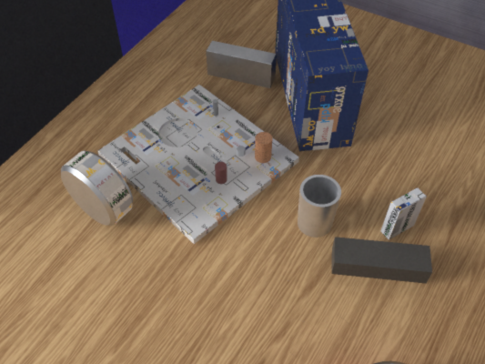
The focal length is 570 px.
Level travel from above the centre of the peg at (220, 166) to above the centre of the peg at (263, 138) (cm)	6.1 cm
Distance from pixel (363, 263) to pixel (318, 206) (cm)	7.5 cm
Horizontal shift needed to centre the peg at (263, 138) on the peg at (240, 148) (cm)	2.7 cm
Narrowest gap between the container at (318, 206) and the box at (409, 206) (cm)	5.1 cm
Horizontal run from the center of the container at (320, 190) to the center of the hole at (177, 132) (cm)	21.0 cm
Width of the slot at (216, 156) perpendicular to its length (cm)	1.1 cm
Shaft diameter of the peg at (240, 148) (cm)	1.1 cm
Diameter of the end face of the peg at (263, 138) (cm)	2.0 cm
